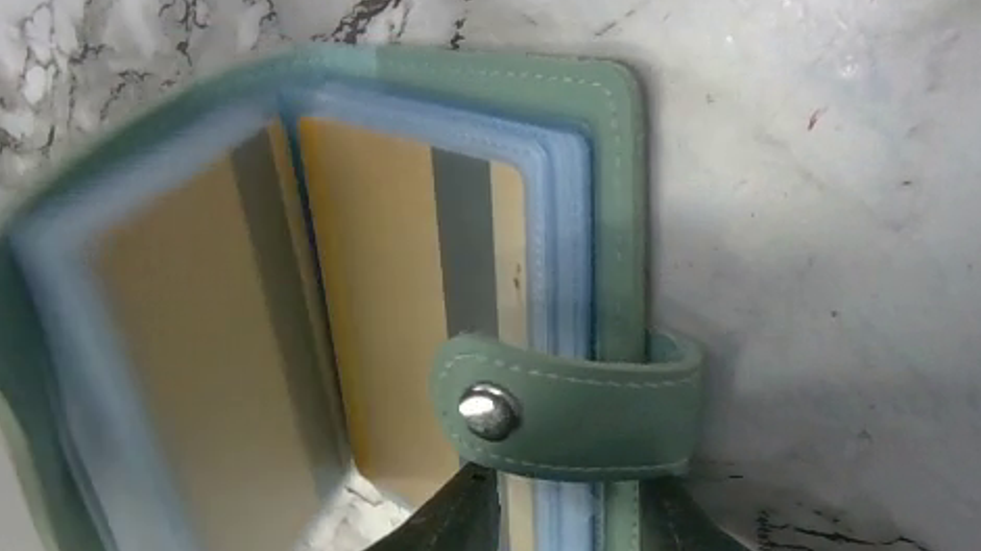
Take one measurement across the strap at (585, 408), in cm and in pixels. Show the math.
Real span ~ 4.1 cm
Edge pixels: (435, 408), (700, 408)
Span in the image = 700 - 435 = 265 px
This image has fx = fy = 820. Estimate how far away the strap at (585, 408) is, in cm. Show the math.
Distance = focal length * real span / span in the image = 820 * 4.1 / 265 = 12.7 cm
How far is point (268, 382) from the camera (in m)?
0.161
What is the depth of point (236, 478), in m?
0.156
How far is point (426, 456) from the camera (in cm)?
17.4
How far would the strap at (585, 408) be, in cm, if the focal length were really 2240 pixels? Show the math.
Distance = focal length * real span / span in the image = 2240 * 4.1 / 265 = 34.7 cm
